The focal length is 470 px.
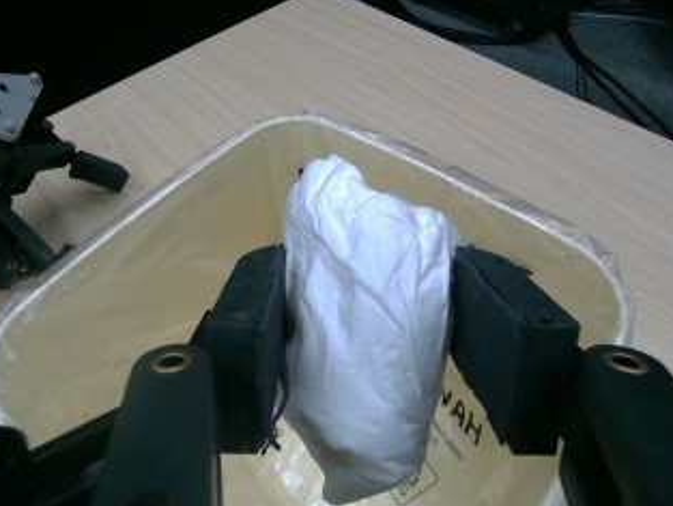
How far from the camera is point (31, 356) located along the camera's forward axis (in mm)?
145

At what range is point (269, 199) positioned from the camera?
0.226 metres

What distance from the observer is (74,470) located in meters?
0.062

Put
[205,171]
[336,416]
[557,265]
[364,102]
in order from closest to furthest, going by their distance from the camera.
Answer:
1. [336,416]
2. [557,265]
3. [205,171]
4. [364,102]

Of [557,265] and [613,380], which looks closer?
[613,380]

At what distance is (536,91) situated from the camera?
44.1 centimetres

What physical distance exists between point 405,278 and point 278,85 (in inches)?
16.25

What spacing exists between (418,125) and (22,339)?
0.350 metres

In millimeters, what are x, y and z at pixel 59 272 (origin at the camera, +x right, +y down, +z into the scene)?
(-93, 6, 154)

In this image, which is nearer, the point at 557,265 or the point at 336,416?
the point at 336,416

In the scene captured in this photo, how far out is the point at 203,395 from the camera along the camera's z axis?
0.061 metres

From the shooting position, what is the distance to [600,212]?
35.2cm

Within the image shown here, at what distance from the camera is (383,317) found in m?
0.088

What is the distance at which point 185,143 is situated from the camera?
1.355 ft

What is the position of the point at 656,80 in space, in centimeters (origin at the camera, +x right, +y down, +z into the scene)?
(100.7, -54.2, 147.5)

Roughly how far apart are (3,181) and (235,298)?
0.966ft

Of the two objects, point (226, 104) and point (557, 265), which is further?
point (226, 104)

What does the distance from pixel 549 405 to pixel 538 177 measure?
33.6 centimetres

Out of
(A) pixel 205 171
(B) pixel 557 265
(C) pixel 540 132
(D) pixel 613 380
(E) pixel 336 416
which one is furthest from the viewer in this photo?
(C) pixel 540 132

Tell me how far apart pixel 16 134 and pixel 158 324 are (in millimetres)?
144

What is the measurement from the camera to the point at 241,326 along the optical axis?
0.071m

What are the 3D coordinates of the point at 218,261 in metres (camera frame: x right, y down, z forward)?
(-0.055, 0.004, 0.217)

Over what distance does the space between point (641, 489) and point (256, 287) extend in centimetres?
6.0
